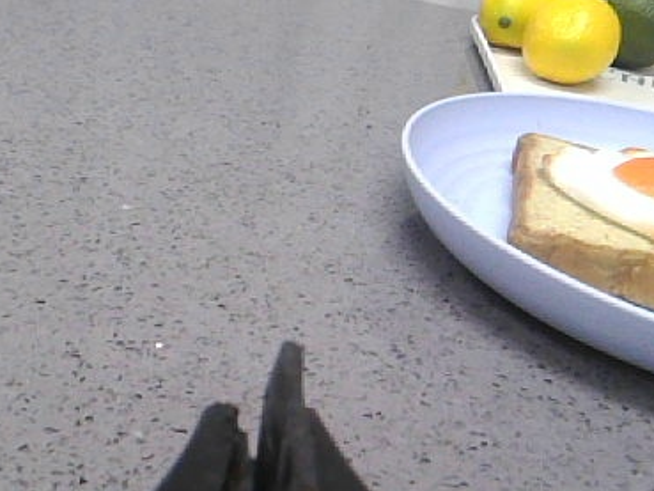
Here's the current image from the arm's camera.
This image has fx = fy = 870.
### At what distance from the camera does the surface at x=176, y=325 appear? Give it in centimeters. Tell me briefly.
From the viewpoint of this photo, the surface at x=176, y=325 is 25.2 cm away.

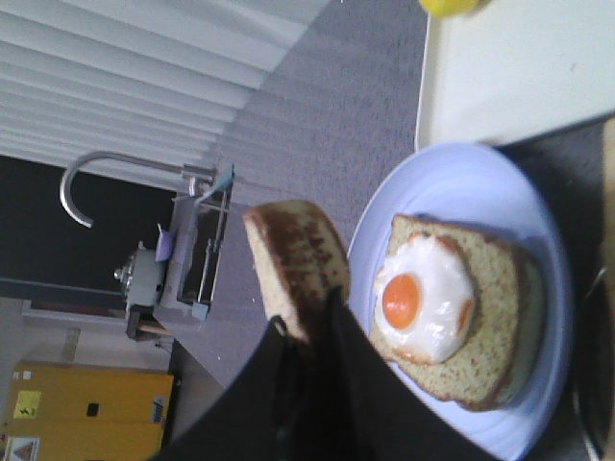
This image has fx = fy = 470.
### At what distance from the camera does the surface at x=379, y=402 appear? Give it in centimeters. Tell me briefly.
From the viewpoint of this photo, the surface at x=379, y=402 is 7.4 cm away.

